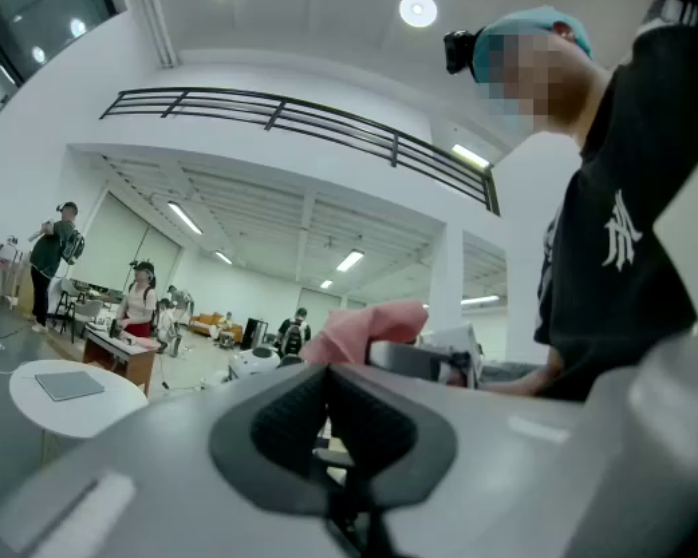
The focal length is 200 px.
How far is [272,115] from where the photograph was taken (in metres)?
1.83

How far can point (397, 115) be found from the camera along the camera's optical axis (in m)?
2.65

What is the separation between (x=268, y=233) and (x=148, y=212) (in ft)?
10.58

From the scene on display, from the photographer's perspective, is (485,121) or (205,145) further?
(485,121)

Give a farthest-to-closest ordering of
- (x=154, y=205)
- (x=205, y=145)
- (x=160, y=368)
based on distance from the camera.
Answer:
(x=154, y=205)
(x=160, y=368)
(x=205, y=145)

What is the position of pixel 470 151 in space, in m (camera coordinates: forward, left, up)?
(4.118, -3.109, 3.059)

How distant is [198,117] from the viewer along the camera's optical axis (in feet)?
5.36

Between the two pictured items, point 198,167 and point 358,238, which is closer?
point 198,167

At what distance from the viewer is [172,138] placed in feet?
4.43

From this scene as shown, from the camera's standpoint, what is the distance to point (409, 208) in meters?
1.93

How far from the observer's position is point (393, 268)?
13.491 ft

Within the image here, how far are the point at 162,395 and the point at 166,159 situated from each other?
303.7cm

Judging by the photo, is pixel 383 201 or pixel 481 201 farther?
pixel 481 201

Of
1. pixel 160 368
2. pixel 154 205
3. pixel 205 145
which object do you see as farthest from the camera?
pixel 154 205

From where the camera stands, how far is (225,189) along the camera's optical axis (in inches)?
94.03

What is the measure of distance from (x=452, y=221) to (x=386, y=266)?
7.578 feet

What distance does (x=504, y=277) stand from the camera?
11.504 feet

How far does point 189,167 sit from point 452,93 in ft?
14.41

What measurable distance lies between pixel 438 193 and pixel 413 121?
1.73 meters

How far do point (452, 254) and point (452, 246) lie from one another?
0.09m

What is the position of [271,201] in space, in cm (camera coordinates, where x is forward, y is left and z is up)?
(257.4, 108.6, 110.0)

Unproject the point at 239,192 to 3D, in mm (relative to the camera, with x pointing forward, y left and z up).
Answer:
(2423, 1537, 1229)

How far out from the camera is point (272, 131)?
66.61 inches
